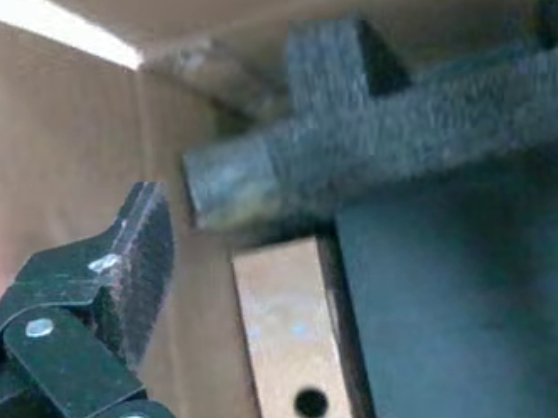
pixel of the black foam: (x=484, y=112)
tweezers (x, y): Not in the image.
